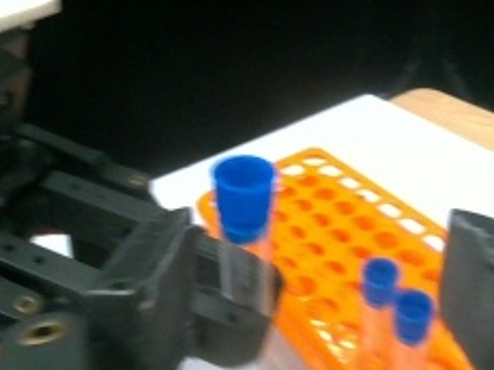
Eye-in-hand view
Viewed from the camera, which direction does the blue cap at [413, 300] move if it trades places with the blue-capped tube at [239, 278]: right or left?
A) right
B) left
B)

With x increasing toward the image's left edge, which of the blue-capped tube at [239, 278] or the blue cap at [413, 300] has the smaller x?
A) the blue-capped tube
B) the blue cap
B)

